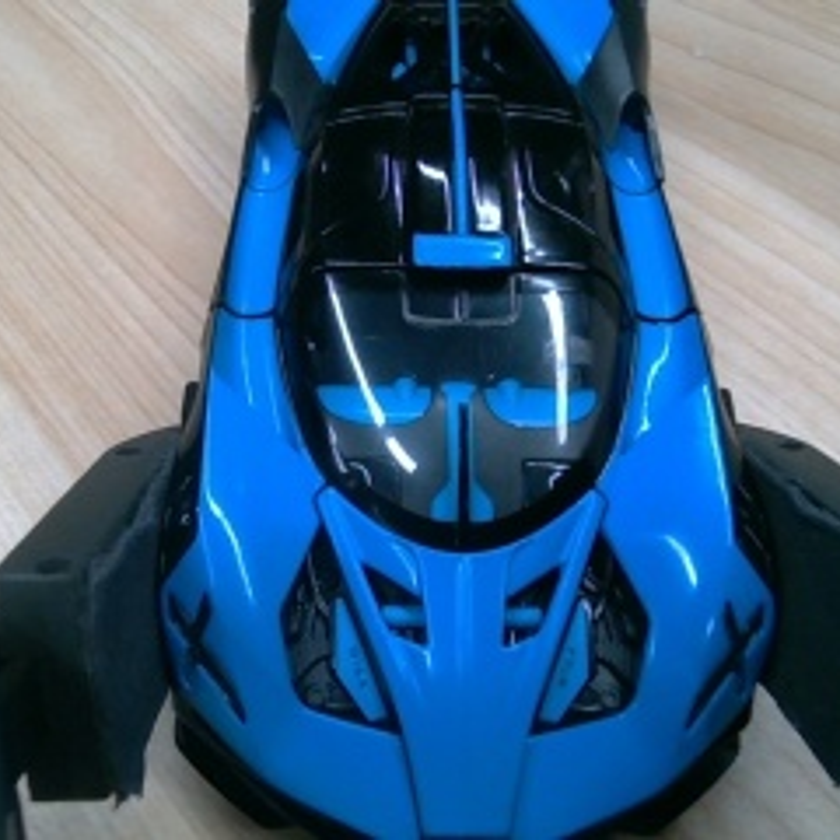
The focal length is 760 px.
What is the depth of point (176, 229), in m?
0.138
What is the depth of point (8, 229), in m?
0.138
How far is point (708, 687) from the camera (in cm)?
6.8
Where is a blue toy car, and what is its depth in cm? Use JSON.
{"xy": [467, 610], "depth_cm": 6.9}
